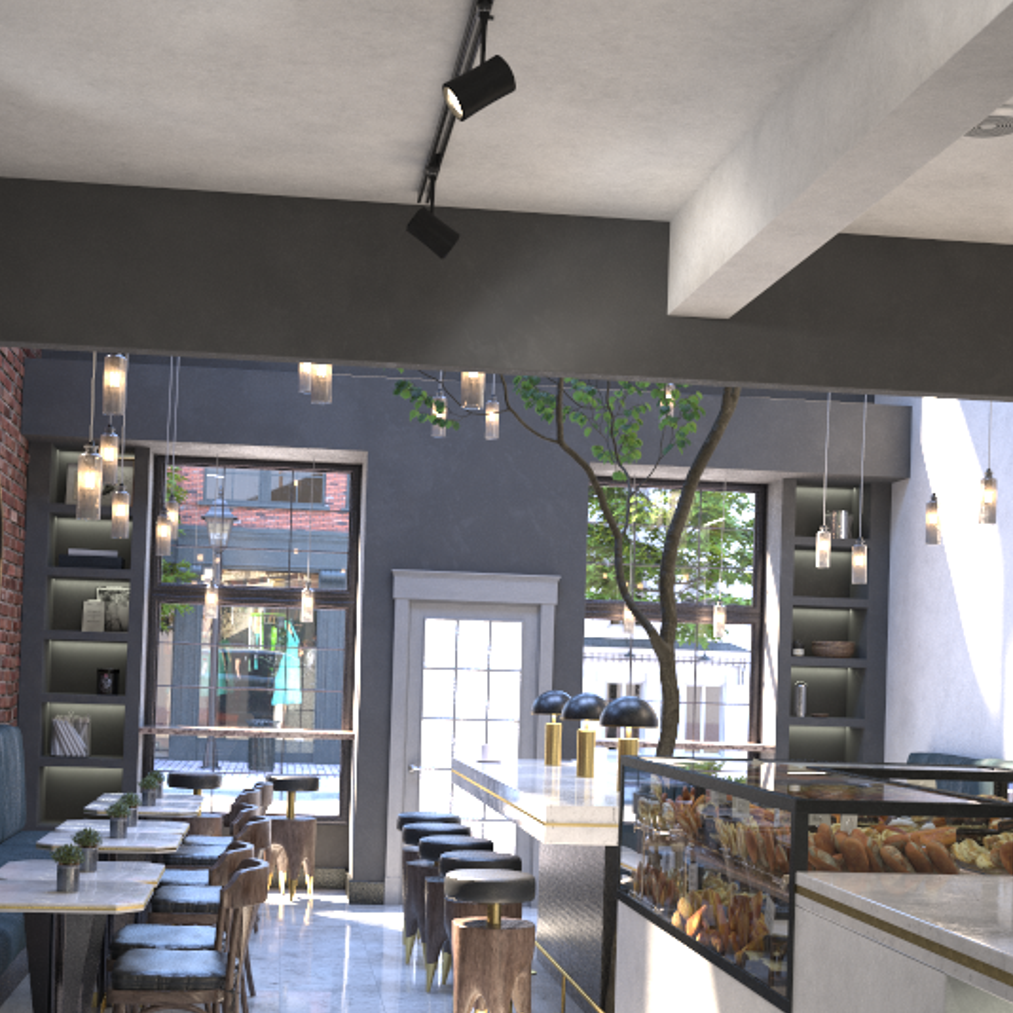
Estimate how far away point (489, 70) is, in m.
3.541
